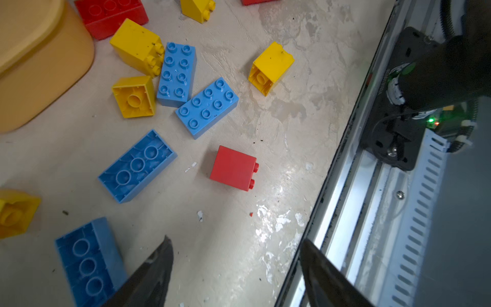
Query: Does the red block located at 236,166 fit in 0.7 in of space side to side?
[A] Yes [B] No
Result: B
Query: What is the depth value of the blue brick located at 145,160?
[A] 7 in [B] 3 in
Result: A
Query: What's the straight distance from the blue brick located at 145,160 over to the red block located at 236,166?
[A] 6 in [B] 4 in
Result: B
